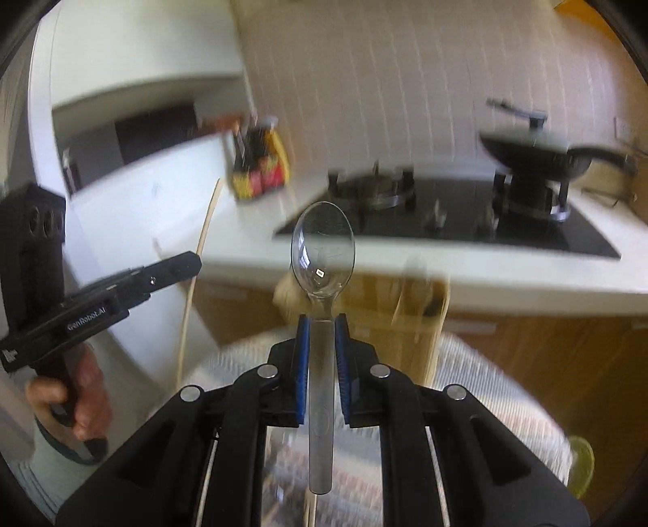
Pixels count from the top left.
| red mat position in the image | not in this picture |
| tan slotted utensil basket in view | 1 |
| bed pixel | no bed visible |
